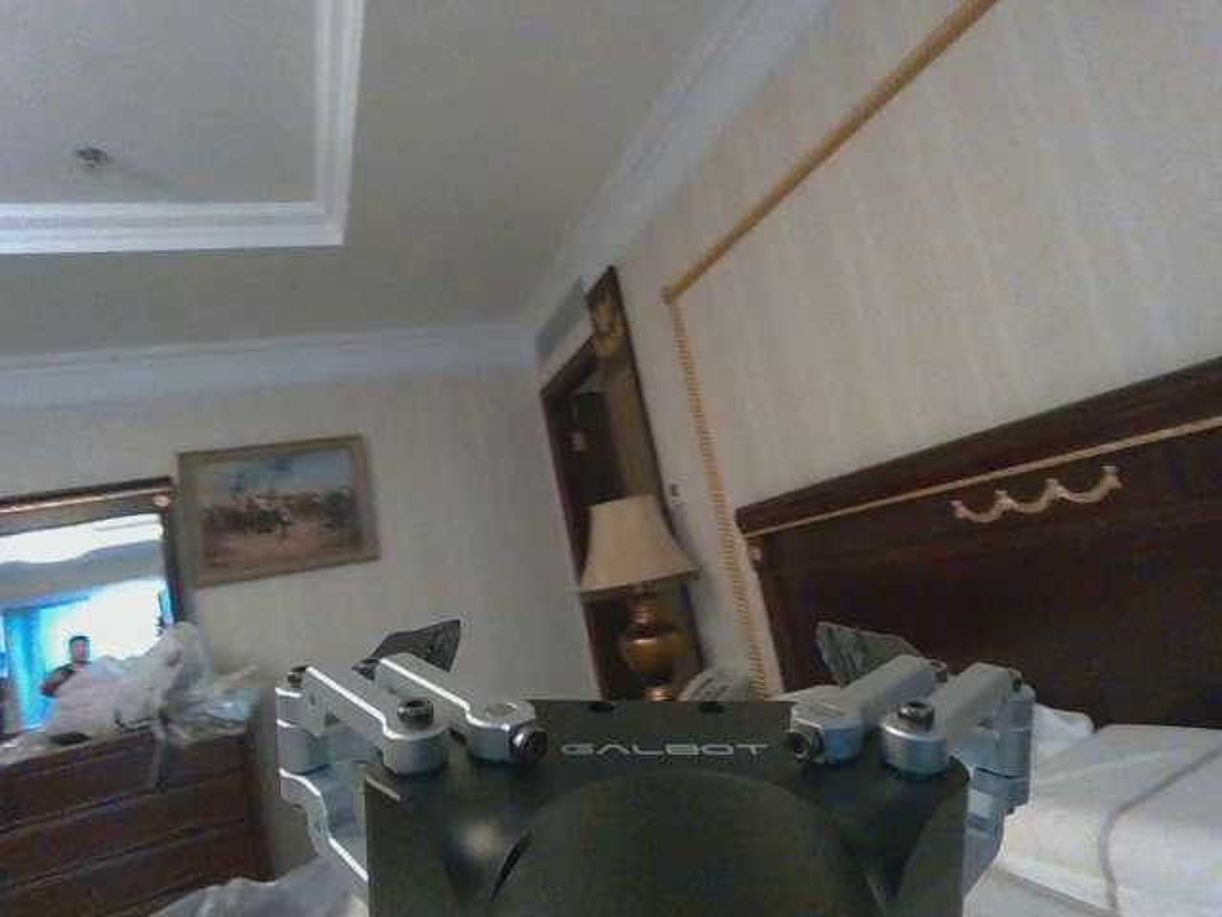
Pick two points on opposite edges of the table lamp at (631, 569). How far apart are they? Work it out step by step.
Real size ≈ 59.7 cm
Edge pixels: (594, 506), (682, 654)
Size in pixels = √((682 - 594)² + (654 - 506)²) = 172 px
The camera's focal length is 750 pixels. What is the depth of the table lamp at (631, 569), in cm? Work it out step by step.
Distance = focal length · real size / size in pixels = 750 · 59.7 / 172 = 260.3 cm
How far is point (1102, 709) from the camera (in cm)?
132.9
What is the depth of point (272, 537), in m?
3.44
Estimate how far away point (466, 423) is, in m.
3.89
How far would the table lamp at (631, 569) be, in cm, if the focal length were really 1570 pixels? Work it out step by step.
Distance = focal length · real size / size in pixels = 1570 · 59.7 / 172 = 544.9 cm
